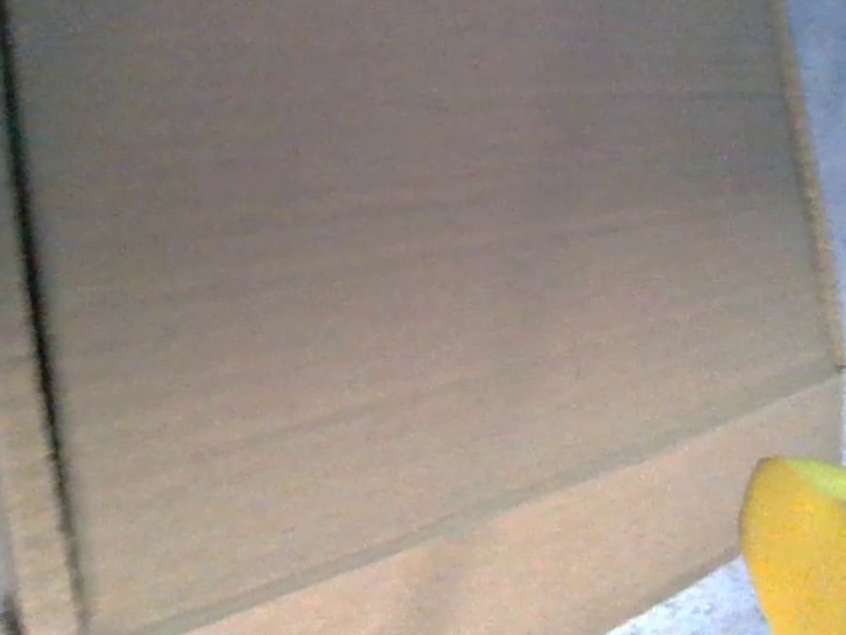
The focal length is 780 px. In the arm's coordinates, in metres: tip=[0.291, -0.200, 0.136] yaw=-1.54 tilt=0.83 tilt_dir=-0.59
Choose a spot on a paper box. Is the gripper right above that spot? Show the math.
Paper box: at (382, 212)
Spot straight below the gripper: (158, 436)
Offset right in the picture ≈ 0.052 m
Offset up in the picture ≈ 0.049 m
Picture right, in the arm's axes = (cos(yaw), sin(yaw)) = (cos(-1.54), sin(-1.54)) = (0.031, -1.000)
Picture up, in the arm's axes = (-sin(yaw), cos(yaw)) = (1.000, 0.031)
Move = offset right * picture right + offset up * picture up = 0.052 * (0.031, -1.000) + 0.049 * (1.000, 0.031) = (0.051, -0.050) m
Target = tip + move = (0.291, -0.200) + (0.051, -0.050) = (0.342, -0.250) m
Distance to move = sqrt(0.051^2 + (-0.050)^2) = 0.071 m
Lined up (within 0.02 m)? 0.071 >= 0.02, so no
